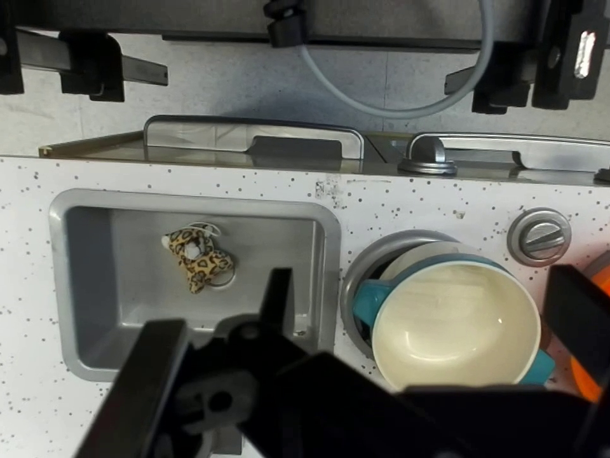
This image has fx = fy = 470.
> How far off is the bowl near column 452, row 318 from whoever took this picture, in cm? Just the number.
40.8
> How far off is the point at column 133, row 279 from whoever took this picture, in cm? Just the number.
51.8
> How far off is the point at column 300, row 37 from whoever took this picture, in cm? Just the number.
25.2
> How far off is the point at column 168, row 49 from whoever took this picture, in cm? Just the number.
93.0
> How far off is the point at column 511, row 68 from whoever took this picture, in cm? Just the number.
26.6
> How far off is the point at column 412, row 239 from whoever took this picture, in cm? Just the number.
40.2
